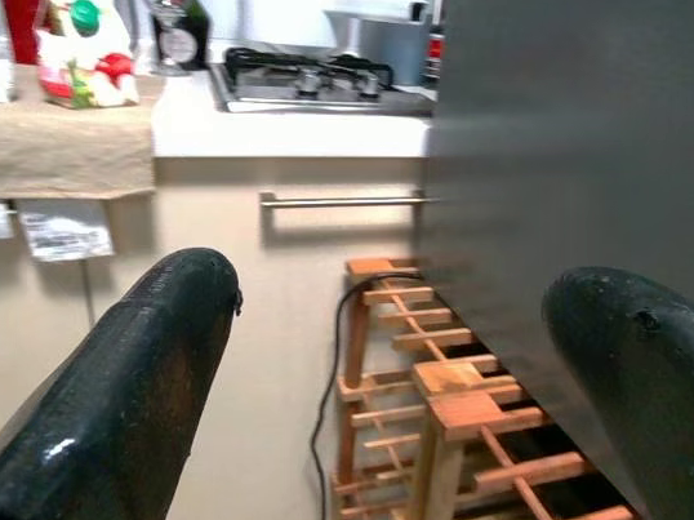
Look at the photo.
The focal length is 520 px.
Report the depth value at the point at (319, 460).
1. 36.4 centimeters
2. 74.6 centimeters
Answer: 2.
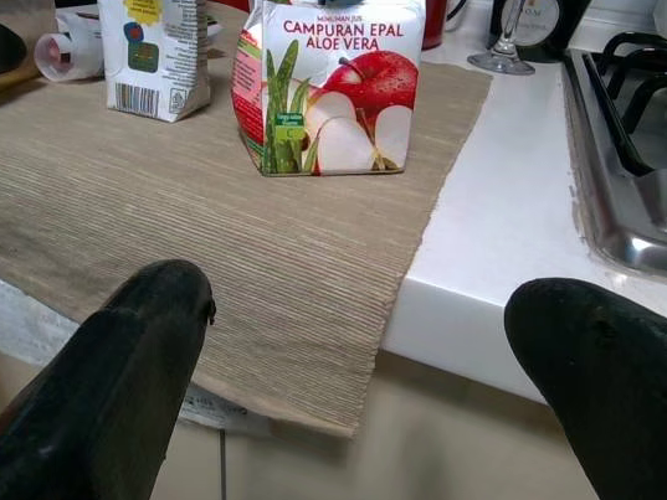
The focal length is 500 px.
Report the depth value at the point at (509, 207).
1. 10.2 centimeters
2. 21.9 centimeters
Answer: 2.
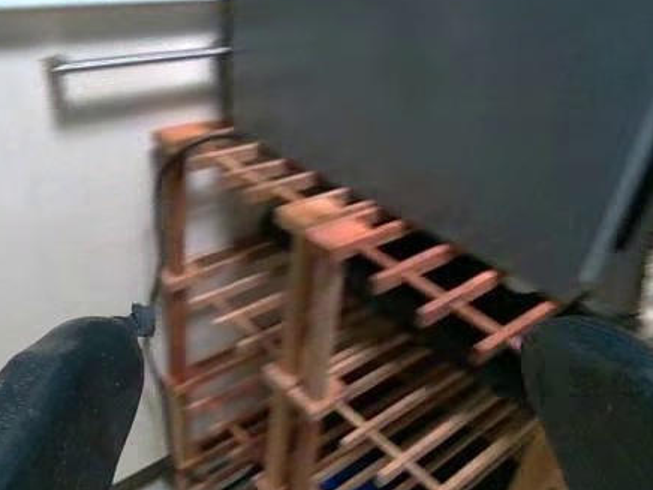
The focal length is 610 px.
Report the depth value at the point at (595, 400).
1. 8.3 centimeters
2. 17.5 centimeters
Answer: 1.
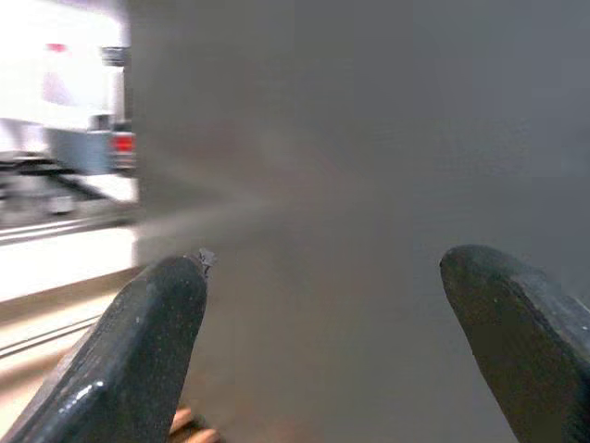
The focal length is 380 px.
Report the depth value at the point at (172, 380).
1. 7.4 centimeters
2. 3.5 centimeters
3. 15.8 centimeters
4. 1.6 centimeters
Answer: 1.
